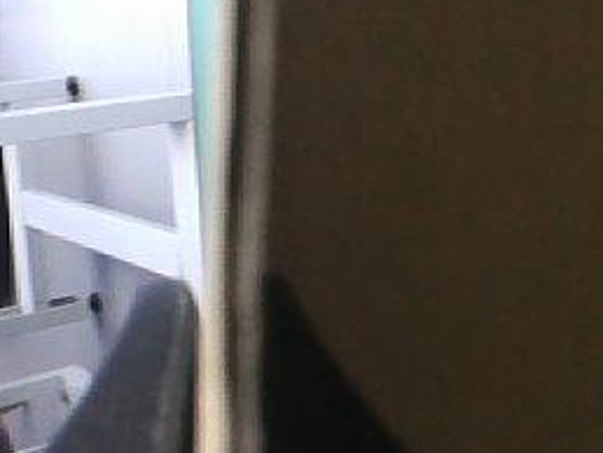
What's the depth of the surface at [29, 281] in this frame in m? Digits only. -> 3.18
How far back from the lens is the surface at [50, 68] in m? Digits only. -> 3.12
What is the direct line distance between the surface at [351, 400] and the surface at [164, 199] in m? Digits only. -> 2.47
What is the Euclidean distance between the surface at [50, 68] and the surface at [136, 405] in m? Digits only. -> 3.13
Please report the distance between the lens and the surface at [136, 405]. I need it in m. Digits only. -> 0.09
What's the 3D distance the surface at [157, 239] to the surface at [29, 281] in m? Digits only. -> 0.85
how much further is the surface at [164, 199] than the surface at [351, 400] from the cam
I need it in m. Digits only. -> 2.45
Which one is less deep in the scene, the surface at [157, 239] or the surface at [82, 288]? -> surface at [157, 239]
